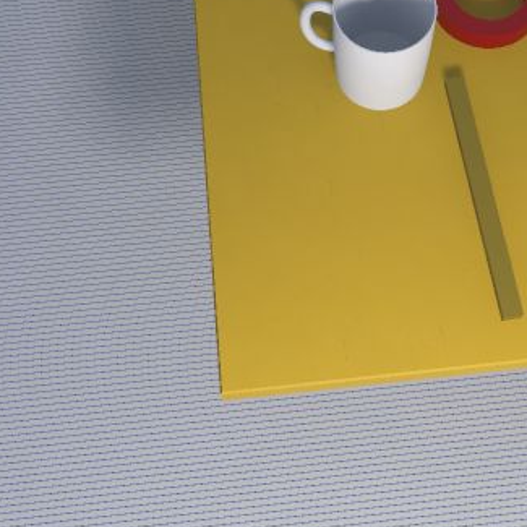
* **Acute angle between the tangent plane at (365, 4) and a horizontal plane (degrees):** 89°
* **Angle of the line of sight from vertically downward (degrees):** 19°
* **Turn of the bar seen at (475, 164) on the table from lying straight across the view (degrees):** 81°
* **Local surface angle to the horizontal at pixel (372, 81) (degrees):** 88°
